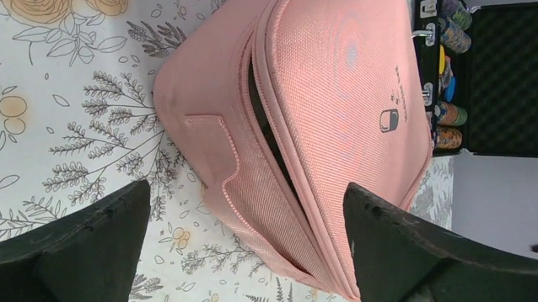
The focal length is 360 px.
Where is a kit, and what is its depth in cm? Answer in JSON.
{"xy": [506, 55], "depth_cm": 71.2}
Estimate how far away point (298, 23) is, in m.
0.192
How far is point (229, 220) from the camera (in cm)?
25.9
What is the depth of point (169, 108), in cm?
23.4
